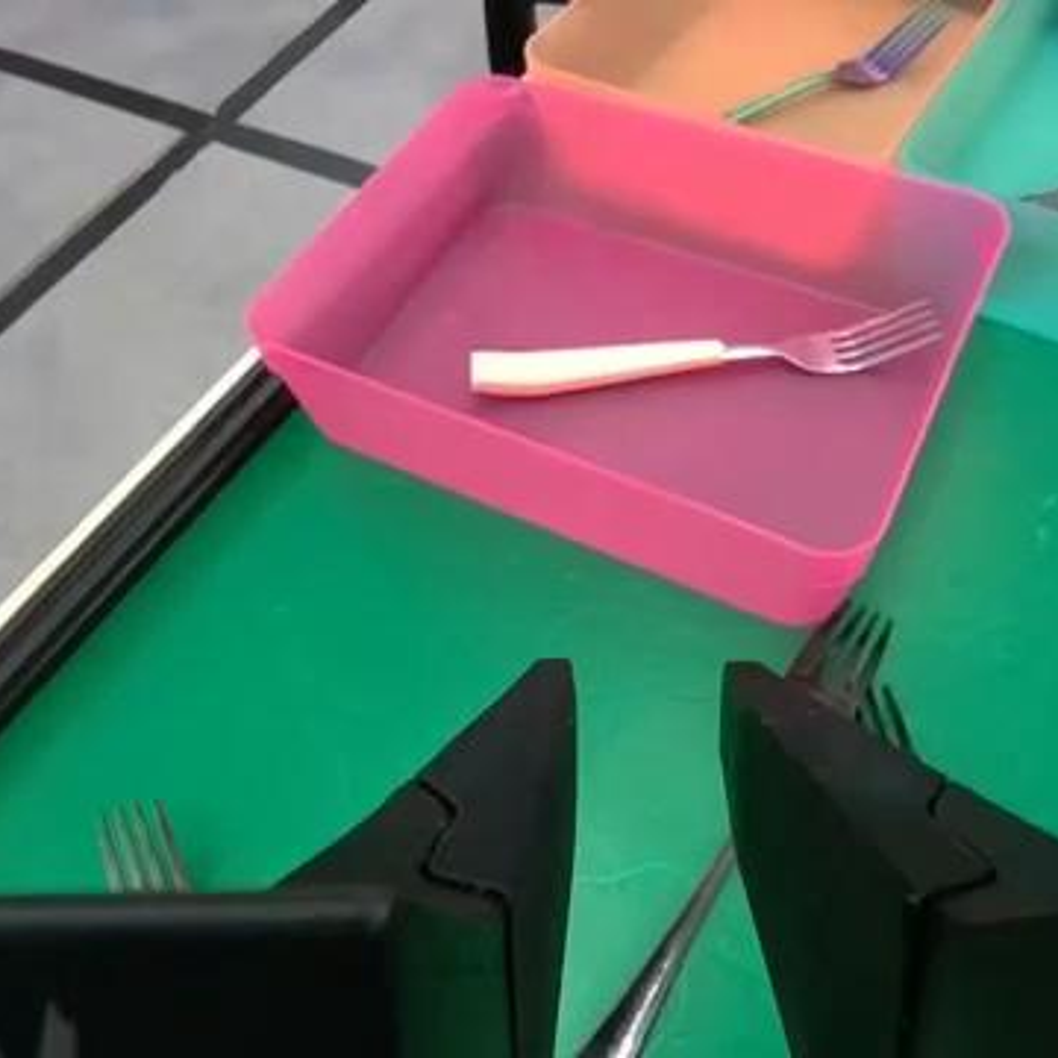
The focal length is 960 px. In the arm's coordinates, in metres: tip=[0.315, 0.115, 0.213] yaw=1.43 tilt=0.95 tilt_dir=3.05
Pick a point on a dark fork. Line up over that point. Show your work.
Dark fork: at (665, 971)
Going straight down, the gripper lands at: (648, 1002)
Offset right in the picture ~ 0.006 m
Offset up in the picture ~ 0.009 m
Picture right, in the arm's axes = (cos(yaw), sin(yaw)) = (cos(1.43), sin(1.43)) = (0.140, 0.990)
Picture up, in the arm's axes = (-sin(yaw), cos(yaw)) = (-0.990, 0.140)
Move = offset right * picture right + offset up * picture up = 0.006 * (0.140, 0.990) + 0.009 * (-0.990, 0.140) = (-0.008, 0.007) m
New position = tip + move = (0.315, 0.115) + (-0.008, 0.007) = (0.307, 0.122) m
Length of the move = sqrt((-0.008)**2 + 0.007**2) = 0.011 m
Lined up before moving (within 0.02 m)? 0.011 < 0.02, so yes
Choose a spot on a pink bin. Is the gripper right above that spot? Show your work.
Pink bin: at (565, 289)
Going straight down, the gripper lands at: (648, 1002)
Offset right in the picture ~ -0.023 m
Offset up in the picture ~ 0.309 m
Picture right, in the arm's axes = (cos(yaw), sin(yaw)) = (cos(1.43), sin(1.43)) = (0.140, 0.990)
Picture up, in the arm's axes = (-sin(yaw), cos(yaw)) = (-0.990, 0.140)
Move = offset right * picture right + offset up * picture up = -0.023 * (0.140, 0.990) + 0.309 * (-0.990, 0.140) = (-0.309, 0.020) m
New position = tip + move = (0.315, 0.115) + (-0.309, 0.020) = (0.006, 0.135) m
Length of the move = sqrt((-0.309)**2 + 0.020**2) = 0.310 m
Lined up (within 0.02 m)? 0.310 >= 0.02, so no
